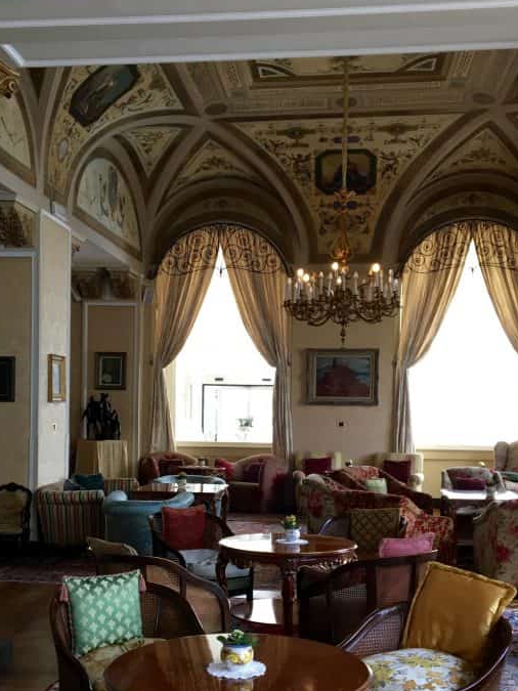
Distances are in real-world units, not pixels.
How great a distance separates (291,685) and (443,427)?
11780 mm

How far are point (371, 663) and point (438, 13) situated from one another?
368 centimetres

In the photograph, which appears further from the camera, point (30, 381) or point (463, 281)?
point (463, 281)

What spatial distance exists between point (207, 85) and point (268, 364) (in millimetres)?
5140

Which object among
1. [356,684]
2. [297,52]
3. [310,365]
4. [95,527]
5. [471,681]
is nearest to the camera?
[356,684]

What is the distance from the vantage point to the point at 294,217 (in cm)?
1378

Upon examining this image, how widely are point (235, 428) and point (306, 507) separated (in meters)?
6.49

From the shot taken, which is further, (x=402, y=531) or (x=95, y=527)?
(x=95, y=527)

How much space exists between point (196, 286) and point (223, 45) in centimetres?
897

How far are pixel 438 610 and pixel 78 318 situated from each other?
1100 cm

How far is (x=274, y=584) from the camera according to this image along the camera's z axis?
799cm

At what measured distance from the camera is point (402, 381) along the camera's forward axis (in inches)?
534

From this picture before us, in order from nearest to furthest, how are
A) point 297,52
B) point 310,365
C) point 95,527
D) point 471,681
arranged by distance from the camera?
point 471,681 < point 297,52 < point 95,527 < point 310,365

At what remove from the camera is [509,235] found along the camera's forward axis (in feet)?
45.4

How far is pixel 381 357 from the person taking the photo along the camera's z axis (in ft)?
44.7

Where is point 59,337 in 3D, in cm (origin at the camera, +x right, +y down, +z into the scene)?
(-231, -9, 987)

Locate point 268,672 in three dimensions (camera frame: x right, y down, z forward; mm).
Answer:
(36, 1179, 3015)

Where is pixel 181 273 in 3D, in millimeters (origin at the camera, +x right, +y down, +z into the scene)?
(-1307, -1202, 14486)

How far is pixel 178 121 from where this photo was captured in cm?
1148

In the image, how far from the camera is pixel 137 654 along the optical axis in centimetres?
329

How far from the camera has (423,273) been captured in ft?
45.7

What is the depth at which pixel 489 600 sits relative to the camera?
359cm
